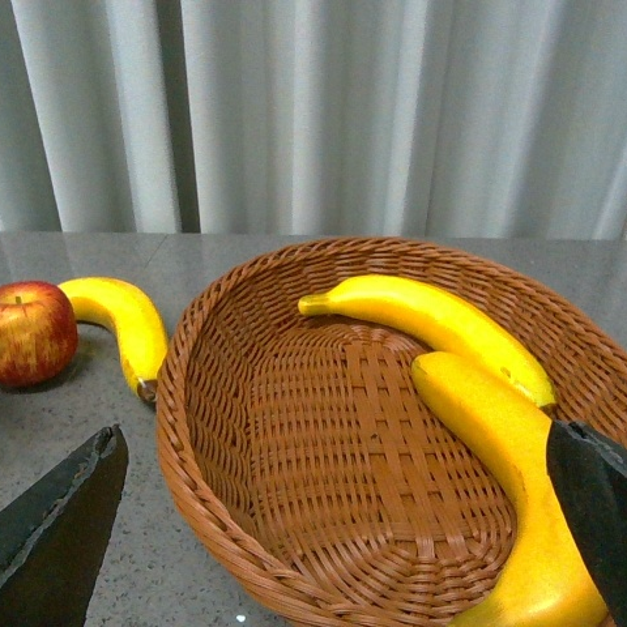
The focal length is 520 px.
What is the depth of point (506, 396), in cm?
28.1
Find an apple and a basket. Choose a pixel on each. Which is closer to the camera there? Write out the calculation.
Apple: pixel (21, 323), depth ~ 33.7 cm
Basket: pixel (311, 470), depth ~ 28.3 cm
Comparison: 28.3 < 33.7
Answer: basket
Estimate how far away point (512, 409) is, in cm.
27.1
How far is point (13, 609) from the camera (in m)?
0.066
